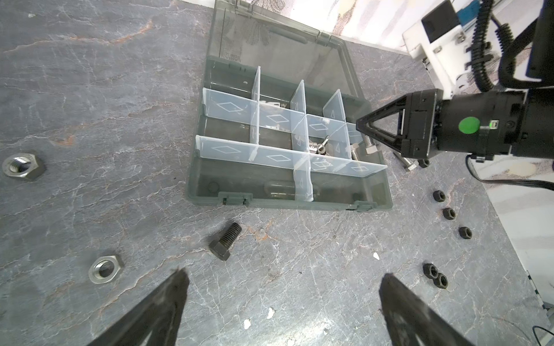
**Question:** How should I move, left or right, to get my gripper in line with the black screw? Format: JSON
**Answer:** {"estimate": "left"}

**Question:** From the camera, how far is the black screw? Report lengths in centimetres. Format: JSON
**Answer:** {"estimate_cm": 23.0}

